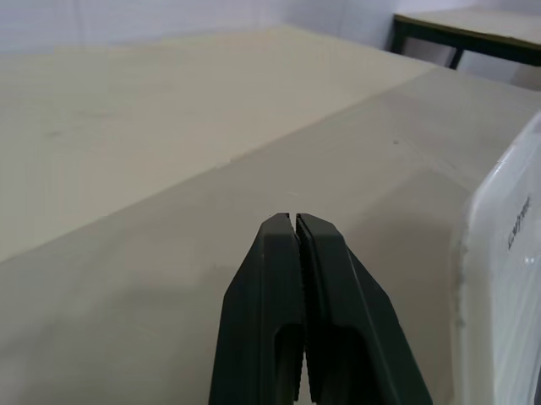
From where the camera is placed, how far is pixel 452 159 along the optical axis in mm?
326

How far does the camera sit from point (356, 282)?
67 mm

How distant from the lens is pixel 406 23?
38.36 inches

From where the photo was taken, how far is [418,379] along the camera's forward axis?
0.180 feet

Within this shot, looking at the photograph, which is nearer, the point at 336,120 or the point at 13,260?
the point at 13,260

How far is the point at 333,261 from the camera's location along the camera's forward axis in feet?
0.231

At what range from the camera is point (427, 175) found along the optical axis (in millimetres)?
292

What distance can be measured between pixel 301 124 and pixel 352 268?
0.972 feet

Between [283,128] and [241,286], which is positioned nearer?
[241,286]

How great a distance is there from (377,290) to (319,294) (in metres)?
0.012

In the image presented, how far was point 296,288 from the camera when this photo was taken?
0.212 ft

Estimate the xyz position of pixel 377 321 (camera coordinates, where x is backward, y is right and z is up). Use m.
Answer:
(-0.061, 0.020, -0.022)

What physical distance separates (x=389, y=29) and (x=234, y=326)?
1127mm

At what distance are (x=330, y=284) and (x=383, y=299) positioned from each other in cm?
1.1

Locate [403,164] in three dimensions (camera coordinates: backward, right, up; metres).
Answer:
(-0.304, 0.122, 0.036)

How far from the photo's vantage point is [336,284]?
2.59 inches

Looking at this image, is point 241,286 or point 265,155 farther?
point 265,155

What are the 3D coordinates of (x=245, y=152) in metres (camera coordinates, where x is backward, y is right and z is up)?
(-0.293, -0.022, 0.045)

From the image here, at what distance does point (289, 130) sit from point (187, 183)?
13.3cm

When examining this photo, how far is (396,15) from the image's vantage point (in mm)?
975

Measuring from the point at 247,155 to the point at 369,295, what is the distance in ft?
0.765

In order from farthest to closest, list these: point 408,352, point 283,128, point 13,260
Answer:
point 283,128 > point 13,260 > point 408,352

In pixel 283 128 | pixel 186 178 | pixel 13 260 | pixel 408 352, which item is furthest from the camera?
pixel 283 128
